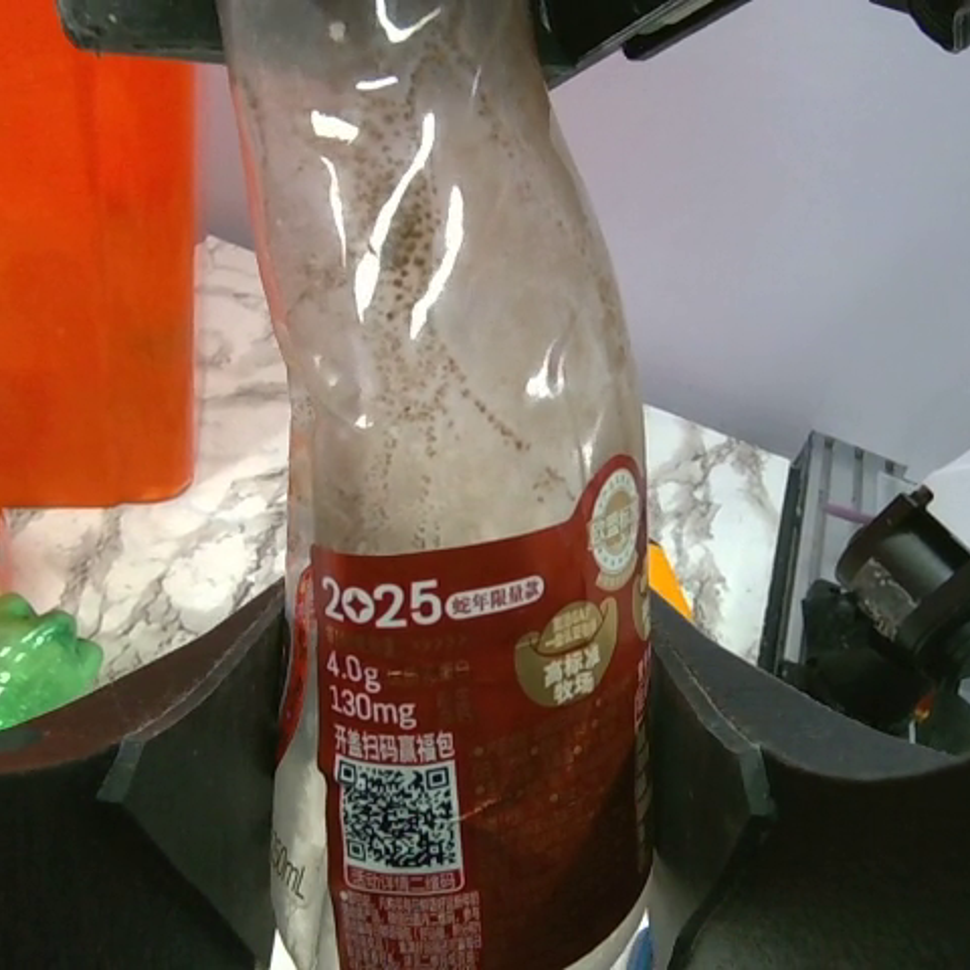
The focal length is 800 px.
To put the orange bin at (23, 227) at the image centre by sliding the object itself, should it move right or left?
Right.

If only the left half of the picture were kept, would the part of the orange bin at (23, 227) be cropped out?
No.

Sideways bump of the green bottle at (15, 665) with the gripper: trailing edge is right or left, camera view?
Right.

